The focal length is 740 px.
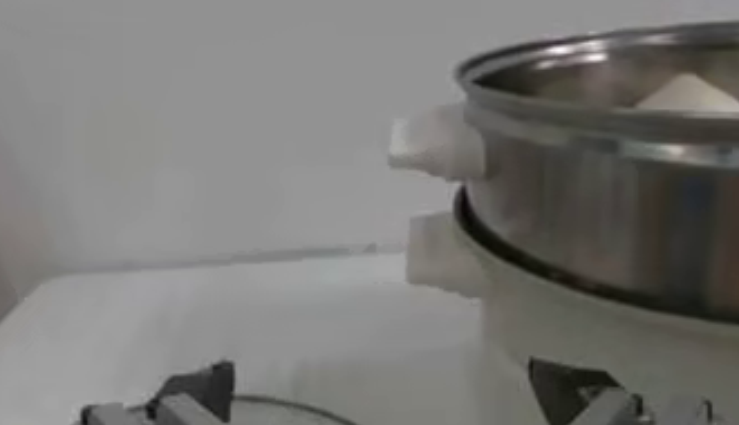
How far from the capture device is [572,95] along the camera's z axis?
0.459 meters

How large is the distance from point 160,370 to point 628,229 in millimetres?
389

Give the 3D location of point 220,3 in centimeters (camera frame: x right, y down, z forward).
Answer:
(-13.5, -18.9, 65.7)

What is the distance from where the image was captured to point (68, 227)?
2.382 feet

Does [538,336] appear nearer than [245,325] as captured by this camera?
Yes

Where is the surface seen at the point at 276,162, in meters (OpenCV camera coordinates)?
(-0.090, -0.049, 0.707)

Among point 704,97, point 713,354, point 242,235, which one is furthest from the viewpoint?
point 242,235

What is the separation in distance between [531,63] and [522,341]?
0.183 meters

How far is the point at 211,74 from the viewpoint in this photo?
26.72 inches

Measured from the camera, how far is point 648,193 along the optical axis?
26.1cm

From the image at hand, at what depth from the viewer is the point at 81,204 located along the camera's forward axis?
719 mm

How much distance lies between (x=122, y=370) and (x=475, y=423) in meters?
0.268

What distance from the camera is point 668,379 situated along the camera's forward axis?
283 millimetres

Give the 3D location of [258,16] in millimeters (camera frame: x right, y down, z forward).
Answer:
(-101, -177, 662)

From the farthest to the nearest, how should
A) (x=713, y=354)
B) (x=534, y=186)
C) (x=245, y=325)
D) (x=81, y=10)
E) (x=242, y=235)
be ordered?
(x=242, y=235) > (x=81, y=10) > (x=245, y=325) > (x=534, y=186) > (x=713, y=354)

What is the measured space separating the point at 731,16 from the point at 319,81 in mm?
376

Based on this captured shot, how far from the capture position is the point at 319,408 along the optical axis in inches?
18.57

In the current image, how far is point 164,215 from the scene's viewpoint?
0.724 m

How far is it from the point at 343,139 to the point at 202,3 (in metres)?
0.179

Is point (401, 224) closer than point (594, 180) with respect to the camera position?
No

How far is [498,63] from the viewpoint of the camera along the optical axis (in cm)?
41.9

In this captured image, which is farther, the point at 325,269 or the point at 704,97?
the point at 325,269

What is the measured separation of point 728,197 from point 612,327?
0.229 ft
